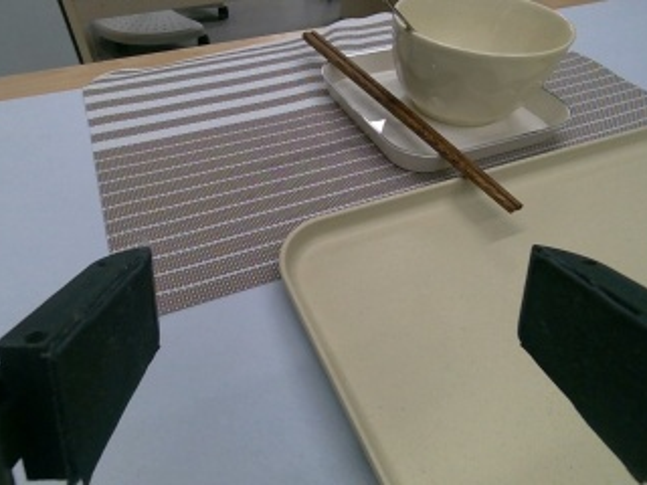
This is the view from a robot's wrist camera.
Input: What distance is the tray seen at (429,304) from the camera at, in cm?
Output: Approximately 22 cm.
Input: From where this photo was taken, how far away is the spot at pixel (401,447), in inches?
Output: Somewhere near 7 in.
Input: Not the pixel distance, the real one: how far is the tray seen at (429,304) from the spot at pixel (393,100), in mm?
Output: Close to 159 mm.
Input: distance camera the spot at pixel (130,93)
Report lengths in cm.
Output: It's about 34 cm away.
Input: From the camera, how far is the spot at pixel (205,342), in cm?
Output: It's about 20 cm away.
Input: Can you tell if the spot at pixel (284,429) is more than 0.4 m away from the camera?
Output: No
